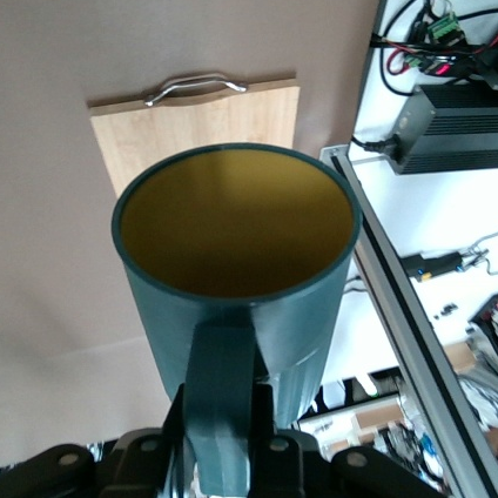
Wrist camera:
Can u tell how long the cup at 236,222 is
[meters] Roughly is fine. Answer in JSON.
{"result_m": 0.11}

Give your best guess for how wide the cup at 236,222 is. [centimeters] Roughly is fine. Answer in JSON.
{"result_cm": 7}

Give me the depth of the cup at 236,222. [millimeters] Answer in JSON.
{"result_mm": 198}

